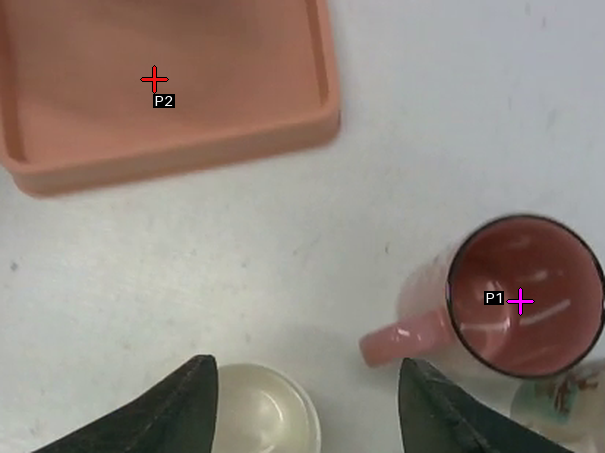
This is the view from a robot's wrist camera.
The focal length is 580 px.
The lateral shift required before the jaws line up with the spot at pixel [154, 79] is 11 centimetres to the left.
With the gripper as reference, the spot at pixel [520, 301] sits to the right.
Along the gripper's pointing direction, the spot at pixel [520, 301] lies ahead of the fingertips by 17 centimetres.
